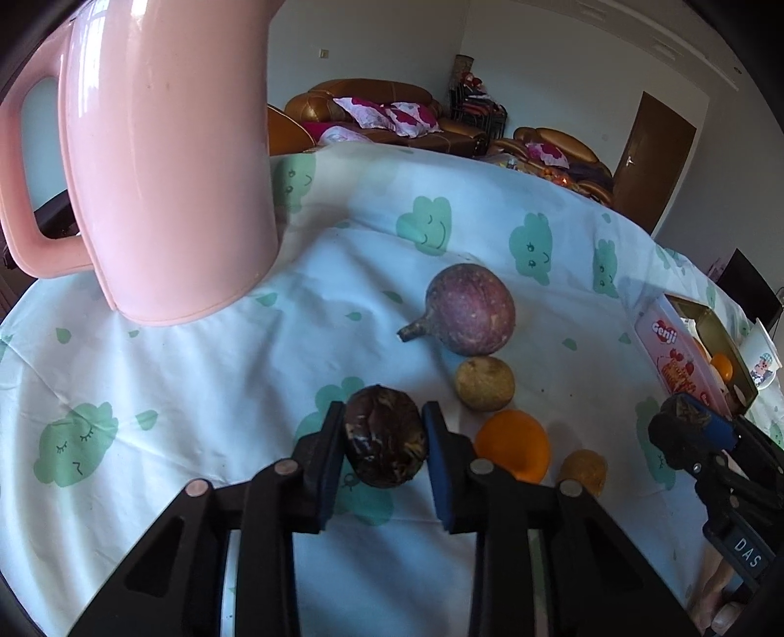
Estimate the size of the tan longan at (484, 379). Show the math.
True span ≈ 2.6 cm
Opposite edges: (483, 356), (486, 412)
Span in the image = √((486 − 483)² + (412 − 356)²) = 56 px
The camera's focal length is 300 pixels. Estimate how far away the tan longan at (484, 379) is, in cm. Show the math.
Distance from the camera = focal length × true span / span in the image = 300 × 2.6 / 56 = 13.9 cm
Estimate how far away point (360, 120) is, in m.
1.768
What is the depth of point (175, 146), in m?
0.090
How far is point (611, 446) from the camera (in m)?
0.131
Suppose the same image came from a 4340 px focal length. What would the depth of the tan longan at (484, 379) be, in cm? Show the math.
Distance from the camera = focal length × true span / span in the image = 4340 × 2.6 / 56 = 201.5 cm
